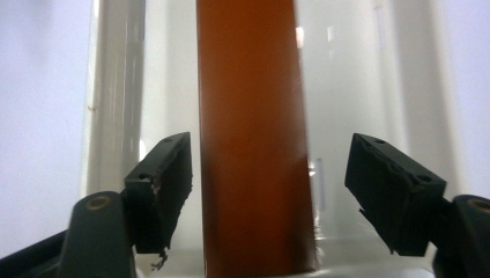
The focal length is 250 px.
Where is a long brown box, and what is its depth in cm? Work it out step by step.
Position in the image: (259, 236)
Opposite edges: (201, 139), (305, 135)
Apparent size = sqrt((305 - 201)^2 + (139 - 135)^2) = 104 px
Physical size: about 4.5 cm
Depth = focal length * physical size / apparent size = 250 * 4.5 / 104 = 10.8 cm
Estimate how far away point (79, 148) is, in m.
0.157
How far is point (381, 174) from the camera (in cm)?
7.8
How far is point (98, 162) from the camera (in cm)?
13.4
